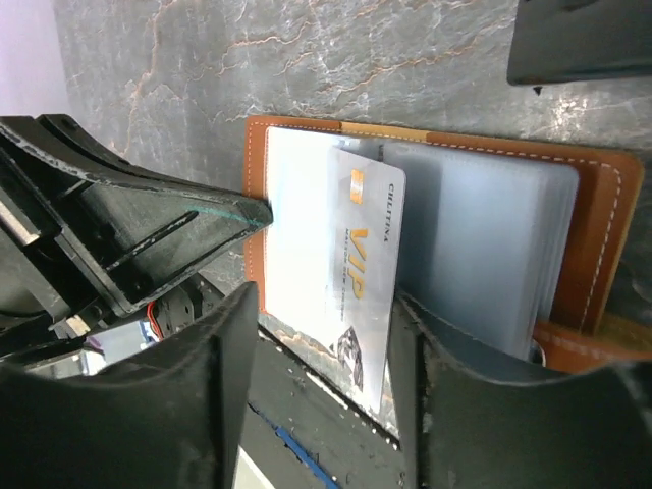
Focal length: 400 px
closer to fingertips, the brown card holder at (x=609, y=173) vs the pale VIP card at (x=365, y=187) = pale VIP card
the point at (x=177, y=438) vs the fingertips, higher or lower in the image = lower
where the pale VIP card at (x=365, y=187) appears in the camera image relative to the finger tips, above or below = above
